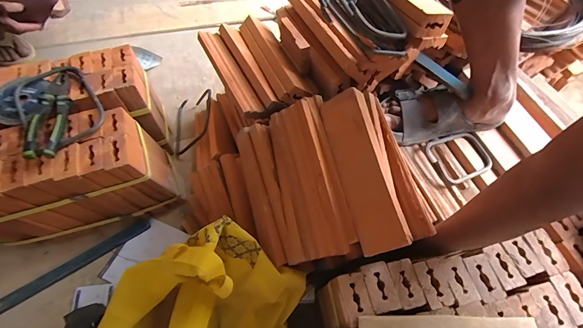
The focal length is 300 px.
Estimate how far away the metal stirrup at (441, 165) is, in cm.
56.7
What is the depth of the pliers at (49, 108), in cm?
50.9
